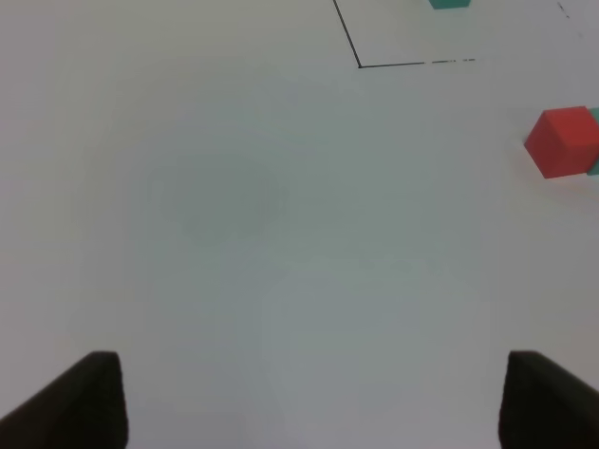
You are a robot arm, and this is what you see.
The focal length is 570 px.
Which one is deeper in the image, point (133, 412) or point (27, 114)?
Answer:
Between point (27, 114) and point (133, 412), the greater distance from the camera belongs to point (27, 114).
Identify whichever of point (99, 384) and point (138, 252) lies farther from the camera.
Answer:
Comparing how far point (99, 384) and point (138, 252) are from the camera, the farther is point (138, 252).
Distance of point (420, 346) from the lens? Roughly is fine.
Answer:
Measured from the camera, point (420, 346) is 31 cm away.
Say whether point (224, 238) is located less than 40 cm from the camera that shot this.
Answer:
yes
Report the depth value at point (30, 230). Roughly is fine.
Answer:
Along the camera's viewing axis, point (30, 230) is 33 cm out.
